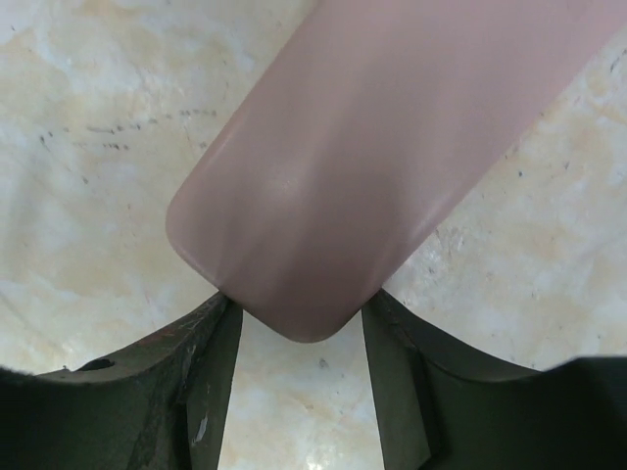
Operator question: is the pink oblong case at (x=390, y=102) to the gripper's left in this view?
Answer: No.
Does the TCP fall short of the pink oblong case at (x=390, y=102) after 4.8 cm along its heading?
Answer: No.
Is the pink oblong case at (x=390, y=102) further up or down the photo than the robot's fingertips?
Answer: Up.
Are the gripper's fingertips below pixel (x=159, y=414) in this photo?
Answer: No.
